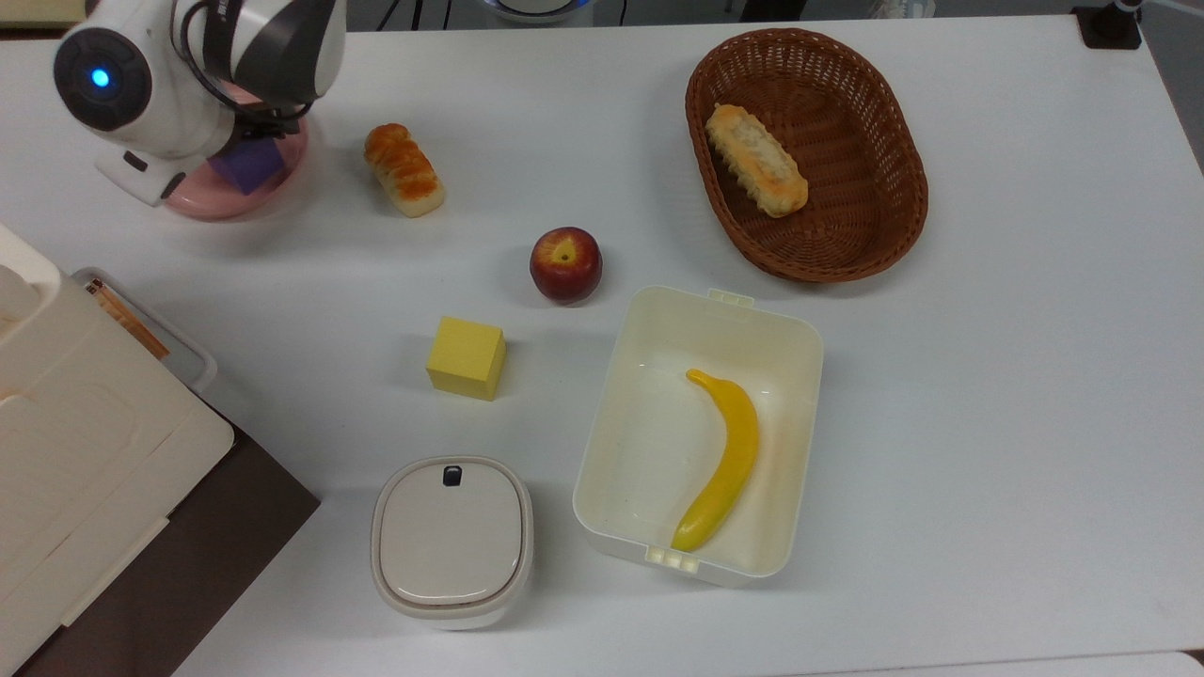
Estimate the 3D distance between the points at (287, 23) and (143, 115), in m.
0.13
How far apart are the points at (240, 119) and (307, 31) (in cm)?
21.6
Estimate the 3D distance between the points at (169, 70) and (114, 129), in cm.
6.0
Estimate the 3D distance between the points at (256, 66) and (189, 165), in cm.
15.6
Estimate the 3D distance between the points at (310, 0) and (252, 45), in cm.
5.7
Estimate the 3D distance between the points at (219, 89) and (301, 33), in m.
0.15
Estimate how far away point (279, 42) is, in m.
0.64
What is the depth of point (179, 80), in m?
0.64
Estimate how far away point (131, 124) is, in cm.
61.5
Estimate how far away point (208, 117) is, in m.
0.71
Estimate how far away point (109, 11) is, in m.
0.60
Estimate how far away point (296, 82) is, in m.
0.66
